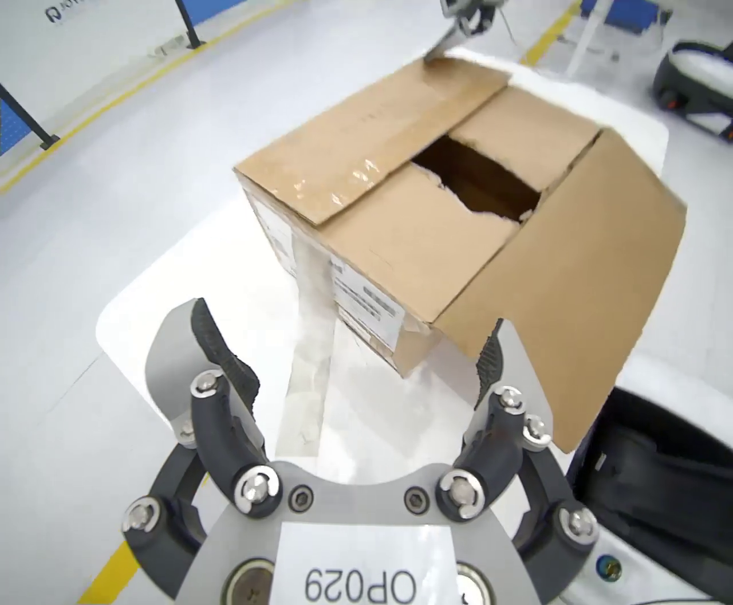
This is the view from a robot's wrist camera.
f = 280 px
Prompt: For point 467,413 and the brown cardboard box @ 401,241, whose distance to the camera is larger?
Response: Point 467,413.

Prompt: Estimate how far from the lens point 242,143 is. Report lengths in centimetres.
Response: 154.7 cm.

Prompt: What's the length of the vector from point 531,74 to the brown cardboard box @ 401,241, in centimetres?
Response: 72.0 cm.

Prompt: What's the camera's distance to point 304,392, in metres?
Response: 0.315 m.

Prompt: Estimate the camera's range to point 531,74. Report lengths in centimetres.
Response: 58.8 cm.

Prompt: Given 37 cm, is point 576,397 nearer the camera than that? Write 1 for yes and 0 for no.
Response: 1

